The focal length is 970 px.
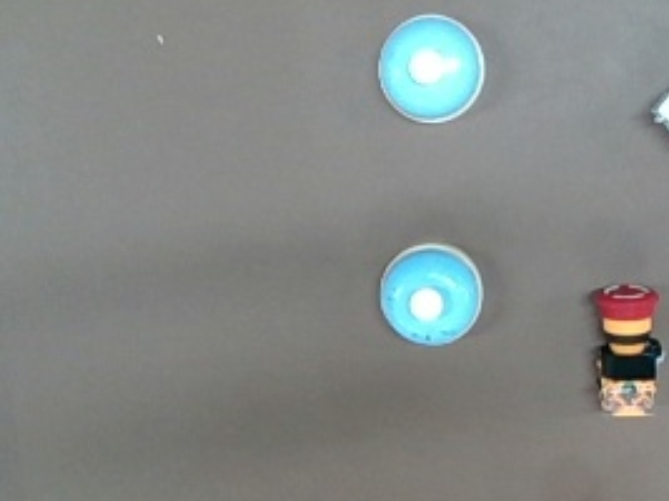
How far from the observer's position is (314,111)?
0.61 m

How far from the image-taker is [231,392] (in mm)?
648

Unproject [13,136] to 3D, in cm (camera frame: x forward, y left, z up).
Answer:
(65.1, 19.9, 7.1)

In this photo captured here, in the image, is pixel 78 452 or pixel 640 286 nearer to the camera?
pixel 640 286

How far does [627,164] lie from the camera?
577mm

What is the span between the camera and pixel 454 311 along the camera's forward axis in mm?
579

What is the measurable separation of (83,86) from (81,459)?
0.806 feet

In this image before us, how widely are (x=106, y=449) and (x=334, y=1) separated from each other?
1.081 feet

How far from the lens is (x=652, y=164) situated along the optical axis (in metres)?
0.57

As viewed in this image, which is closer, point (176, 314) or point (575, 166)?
point (575, 166)

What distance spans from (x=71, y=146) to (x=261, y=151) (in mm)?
122

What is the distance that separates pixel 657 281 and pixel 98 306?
1.177ft

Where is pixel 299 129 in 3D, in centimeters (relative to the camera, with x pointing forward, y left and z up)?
(61.5, 2.0, 7.5)

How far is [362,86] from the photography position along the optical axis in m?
0.60

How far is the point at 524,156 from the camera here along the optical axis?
0.59m

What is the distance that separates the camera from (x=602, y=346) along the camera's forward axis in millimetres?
595

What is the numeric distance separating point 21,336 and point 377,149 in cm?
26.7

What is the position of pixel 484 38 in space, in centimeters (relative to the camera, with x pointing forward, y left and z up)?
(58.4, -9.2, 12.8)

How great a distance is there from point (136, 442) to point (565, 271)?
0.998 feet

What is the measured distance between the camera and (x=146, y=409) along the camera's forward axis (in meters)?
0.66

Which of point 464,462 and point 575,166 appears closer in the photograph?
point 575,166

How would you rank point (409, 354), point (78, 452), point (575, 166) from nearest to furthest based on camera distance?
point (575, 166) → point (409, 354) → point (78, 452)

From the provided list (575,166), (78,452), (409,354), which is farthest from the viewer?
(78,452)
